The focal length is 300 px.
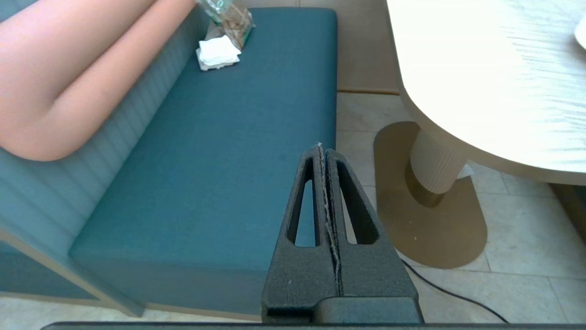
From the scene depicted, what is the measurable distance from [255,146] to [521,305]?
3.047ft

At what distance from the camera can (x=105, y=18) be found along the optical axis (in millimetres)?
593

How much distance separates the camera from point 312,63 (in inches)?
40.04

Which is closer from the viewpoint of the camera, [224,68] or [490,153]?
[490,153]

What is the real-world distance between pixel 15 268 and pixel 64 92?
0.473 metres

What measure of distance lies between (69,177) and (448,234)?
3.646ft

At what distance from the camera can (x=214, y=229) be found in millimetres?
620

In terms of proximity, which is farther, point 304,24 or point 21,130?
point 304,24

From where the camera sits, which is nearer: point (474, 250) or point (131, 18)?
point (131, 18)

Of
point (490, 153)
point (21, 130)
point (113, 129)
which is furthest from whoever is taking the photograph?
point (113, 129)

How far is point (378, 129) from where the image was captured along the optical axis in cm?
141.4

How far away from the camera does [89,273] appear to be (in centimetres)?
68.1

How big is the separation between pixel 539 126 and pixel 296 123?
54.4cm

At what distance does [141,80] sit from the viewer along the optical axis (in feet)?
2.638

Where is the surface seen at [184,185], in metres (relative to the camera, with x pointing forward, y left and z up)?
(0.692, 0.255, -0.040)

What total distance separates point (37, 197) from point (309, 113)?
0.635m

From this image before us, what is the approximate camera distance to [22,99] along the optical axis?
0.458 metres

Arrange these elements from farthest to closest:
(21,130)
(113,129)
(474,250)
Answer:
(474,250)
(113,129)
(21,130)

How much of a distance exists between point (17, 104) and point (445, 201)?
122.1 centimetres

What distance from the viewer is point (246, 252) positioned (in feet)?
1.943

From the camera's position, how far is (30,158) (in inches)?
19.79

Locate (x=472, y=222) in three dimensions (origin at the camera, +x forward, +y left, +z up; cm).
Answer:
(106.7, -63.7, -19.6)

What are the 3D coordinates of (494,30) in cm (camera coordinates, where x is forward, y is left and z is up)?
(51.9, -34.9, 24.0)
